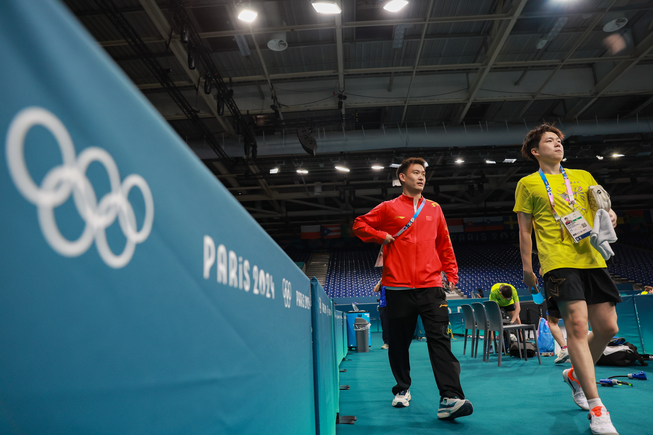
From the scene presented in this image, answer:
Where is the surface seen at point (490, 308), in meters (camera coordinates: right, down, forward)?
(1.99, 1.10, 4.82)

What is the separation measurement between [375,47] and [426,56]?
1.19 m

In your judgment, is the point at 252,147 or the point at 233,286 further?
the point at 252,147

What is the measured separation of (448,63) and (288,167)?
4.91 metres

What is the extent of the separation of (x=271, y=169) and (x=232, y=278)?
1089 centimetres

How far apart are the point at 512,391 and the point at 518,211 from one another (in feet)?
4.95

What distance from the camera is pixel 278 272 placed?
2.59ft

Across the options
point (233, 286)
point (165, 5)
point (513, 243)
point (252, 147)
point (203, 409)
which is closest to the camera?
point (203, 409)

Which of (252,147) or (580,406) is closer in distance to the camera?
(580,406)

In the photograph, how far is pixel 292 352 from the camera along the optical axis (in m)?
0.86

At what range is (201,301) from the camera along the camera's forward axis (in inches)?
15.5

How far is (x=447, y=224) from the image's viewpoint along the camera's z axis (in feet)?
72.9

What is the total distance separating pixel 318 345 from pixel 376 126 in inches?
419

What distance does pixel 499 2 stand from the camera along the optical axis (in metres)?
6.62

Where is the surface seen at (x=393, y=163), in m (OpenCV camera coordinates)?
(1.83, -1.48, 10.80)

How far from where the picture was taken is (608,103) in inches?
412

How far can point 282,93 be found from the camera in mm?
8977

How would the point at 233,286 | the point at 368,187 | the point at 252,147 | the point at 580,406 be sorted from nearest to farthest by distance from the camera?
the point at 233,286 < the point at 580,406 < the point at 252,147 < the point at 368,187

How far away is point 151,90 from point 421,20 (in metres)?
5.91

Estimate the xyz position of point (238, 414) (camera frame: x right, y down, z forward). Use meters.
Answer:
(-0.11, 0.24, 0.48)

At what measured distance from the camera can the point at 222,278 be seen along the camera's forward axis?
45 cm

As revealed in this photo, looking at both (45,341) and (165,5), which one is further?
(165,5)

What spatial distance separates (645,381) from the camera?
298 cm
